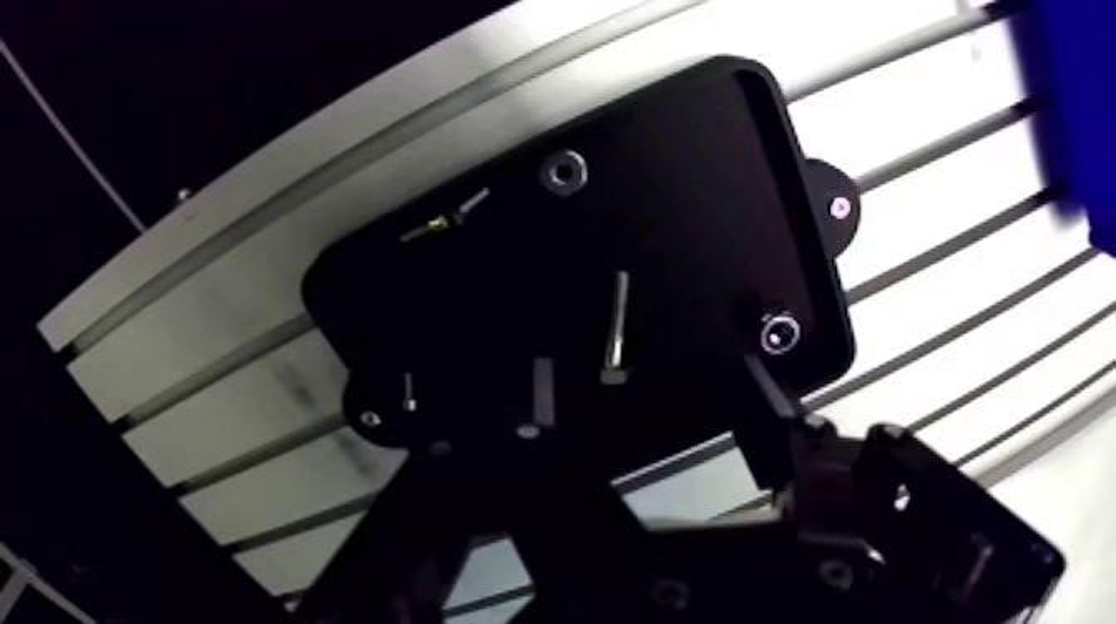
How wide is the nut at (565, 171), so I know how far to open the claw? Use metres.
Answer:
About 0.018 m
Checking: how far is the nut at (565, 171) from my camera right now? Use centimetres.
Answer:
About 23.5 cm
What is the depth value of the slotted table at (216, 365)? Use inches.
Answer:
About 11.2 in
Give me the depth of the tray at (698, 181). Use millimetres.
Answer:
About 237 mm
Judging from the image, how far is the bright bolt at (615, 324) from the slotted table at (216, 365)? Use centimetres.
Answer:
About 19.2 cm
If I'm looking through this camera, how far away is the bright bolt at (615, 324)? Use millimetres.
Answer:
About 254 mm
